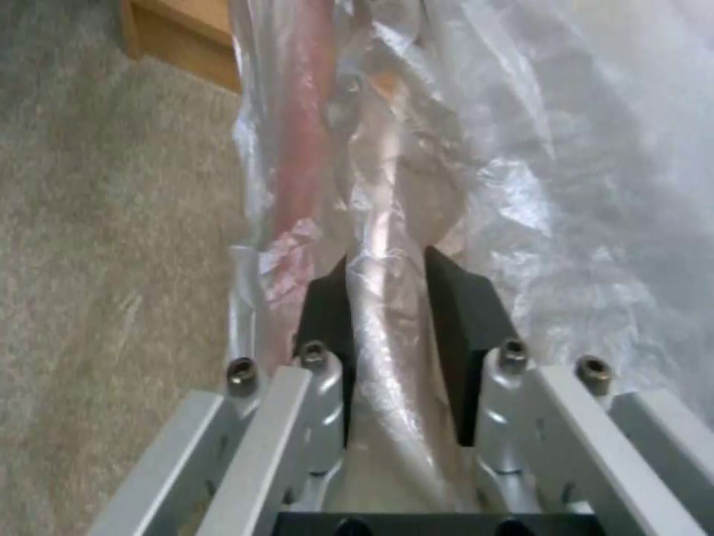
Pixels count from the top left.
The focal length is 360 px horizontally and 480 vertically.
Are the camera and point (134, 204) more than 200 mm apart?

yep

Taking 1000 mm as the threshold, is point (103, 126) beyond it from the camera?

nope

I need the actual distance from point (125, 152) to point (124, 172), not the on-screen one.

21 mm

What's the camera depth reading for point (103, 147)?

512 mm

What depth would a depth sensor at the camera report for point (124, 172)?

513 mm

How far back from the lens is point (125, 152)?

514 mm

